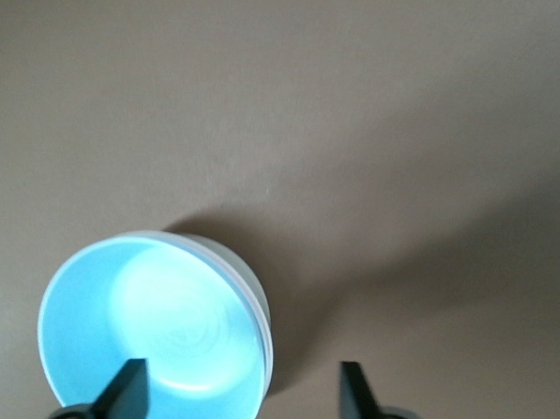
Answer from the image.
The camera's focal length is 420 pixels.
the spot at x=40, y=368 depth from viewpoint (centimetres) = 28.1
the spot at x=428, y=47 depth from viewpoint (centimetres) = 21.1
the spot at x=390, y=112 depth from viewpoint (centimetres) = 21.9
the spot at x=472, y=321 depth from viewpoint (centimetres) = 22.4
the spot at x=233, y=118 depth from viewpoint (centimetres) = 23.5
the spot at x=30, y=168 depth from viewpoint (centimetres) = 26.3
